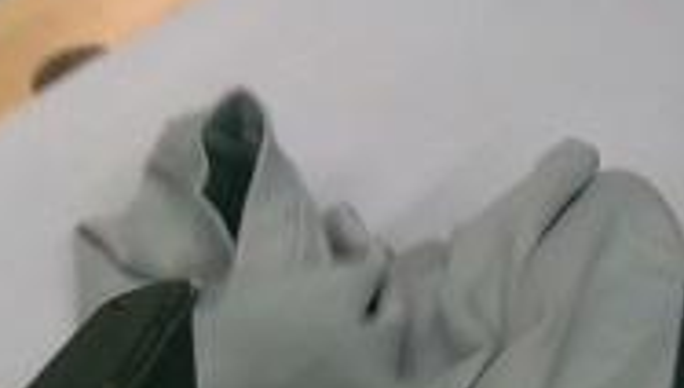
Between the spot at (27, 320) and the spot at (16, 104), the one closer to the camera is the spot at (27, 320).
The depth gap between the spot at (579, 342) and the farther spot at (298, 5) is 17.5 cm.
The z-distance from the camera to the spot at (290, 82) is 38.3 cm.
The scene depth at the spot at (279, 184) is 25.5 cm.
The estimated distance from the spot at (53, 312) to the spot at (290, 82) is 15.3 cm.
